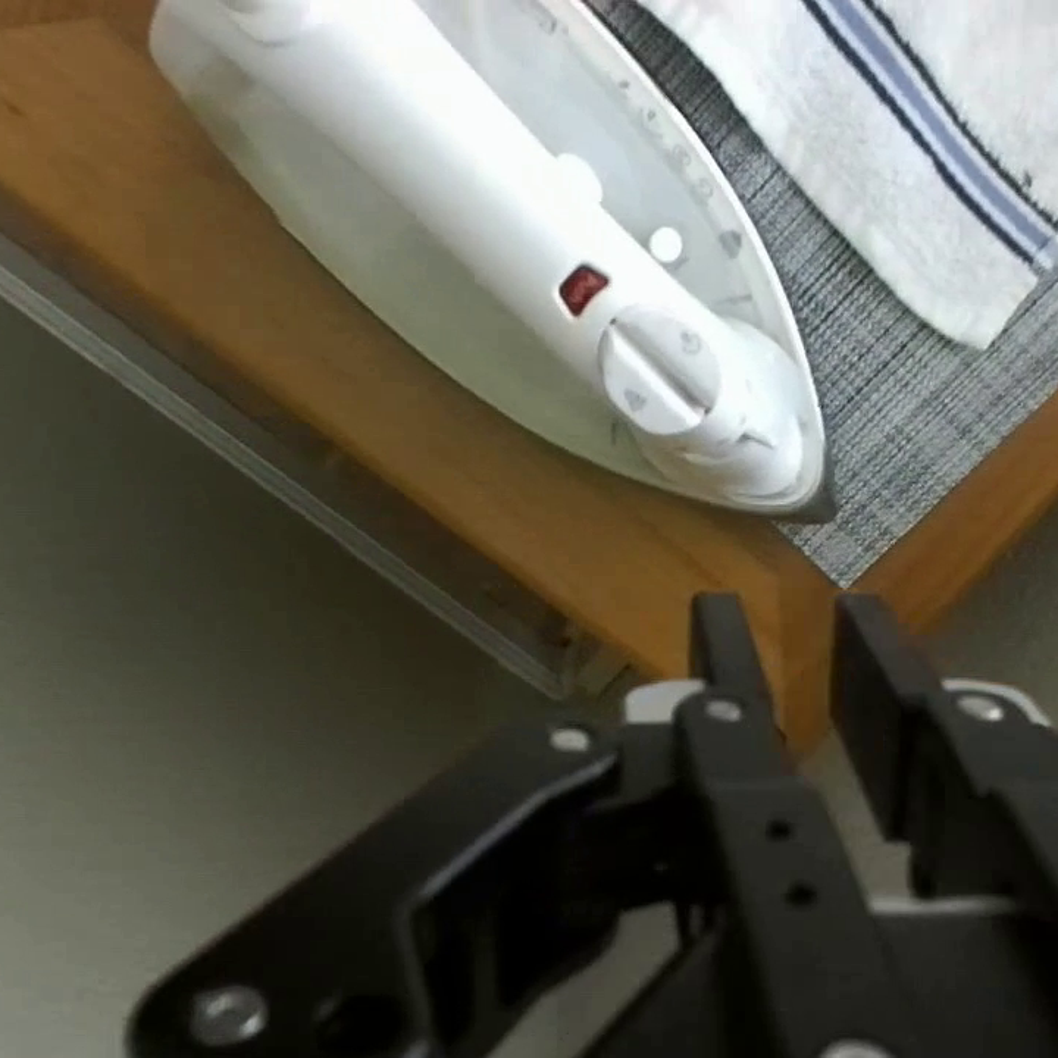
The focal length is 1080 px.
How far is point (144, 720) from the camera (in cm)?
59.2
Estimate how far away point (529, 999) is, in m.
0.12
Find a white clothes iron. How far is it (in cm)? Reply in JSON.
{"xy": [451, 134], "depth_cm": 23.7}
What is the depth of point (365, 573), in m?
0.92
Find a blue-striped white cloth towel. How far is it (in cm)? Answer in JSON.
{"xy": [967, 119], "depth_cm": 35.4}
